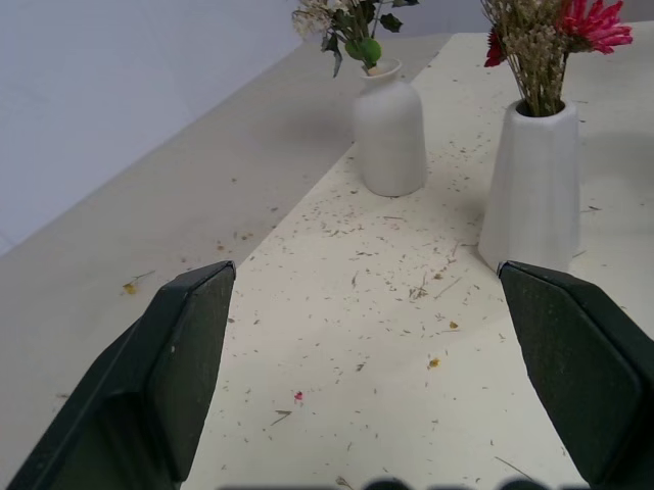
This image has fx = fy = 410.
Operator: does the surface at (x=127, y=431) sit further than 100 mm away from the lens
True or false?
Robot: false
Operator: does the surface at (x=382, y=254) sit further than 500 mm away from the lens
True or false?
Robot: false
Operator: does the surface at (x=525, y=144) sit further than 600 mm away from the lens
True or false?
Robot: false
